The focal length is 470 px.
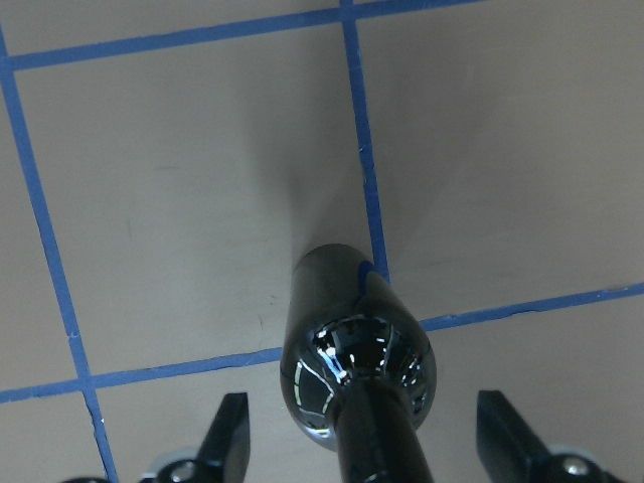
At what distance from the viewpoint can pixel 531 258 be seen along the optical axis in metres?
0.37

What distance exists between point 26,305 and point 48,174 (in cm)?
10.1

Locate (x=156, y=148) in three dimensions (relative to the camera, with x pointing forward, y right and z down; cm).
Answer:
(33.4, -12.2, -6.6)

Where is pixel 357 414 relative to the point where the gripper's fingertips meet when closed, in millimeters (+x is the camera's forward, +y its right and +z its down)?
(5, -1, 3)

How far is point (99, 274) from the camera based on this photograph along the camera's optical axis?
0.35 meters

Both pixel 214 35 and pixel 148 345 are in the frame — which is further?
pixel 148 345

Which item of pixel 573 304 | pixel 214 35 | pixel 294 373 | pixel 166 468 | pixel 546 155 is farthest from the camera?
pixel 573 304

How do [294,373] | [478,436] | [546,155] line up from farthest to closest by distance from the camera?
[546,155]
[294,373]
[478,436]

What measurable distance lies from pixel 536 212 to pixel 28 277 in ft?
1.27

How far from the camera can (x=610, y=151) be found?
357 millimetres

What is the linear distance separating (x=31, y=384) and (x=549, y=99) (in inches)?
17.78

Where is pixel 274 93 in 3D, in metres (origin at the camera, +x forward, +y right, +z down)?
(0.333, -0.037, -0.105)

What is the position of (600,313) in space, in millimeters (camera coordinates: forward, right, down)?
(380, 224, 60)

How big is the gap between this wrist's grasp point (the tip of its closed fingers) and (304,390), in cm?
4.5

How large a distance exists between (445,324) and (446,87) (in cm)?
18.3

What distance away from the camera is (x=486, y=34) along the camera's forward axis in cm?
33.5

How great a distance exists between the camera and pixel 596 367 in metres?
0.39

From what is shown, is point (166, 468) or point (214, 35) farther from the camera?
point (214, 35)

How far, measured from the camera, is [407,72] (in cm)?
33.6

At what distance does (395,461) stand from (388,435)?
0.044 feet

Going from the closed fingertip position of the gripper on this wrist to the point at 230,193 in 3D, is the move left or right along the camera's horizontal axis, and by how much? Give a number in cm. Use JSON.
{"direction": "left", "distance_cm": 8.2}

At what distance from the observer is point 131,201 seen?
1.115 ft

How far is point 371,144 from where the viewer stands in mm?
344

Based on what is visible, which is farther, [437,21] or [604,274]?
[604,274]

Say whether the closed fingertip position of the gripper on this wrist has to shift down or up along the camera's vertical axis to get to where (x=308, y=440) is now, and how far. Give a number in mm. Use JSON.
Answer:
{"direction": "down", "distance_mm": 106}

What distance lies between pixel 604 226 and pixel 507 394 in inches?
6.18

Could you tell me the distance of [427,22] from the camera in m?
0.33
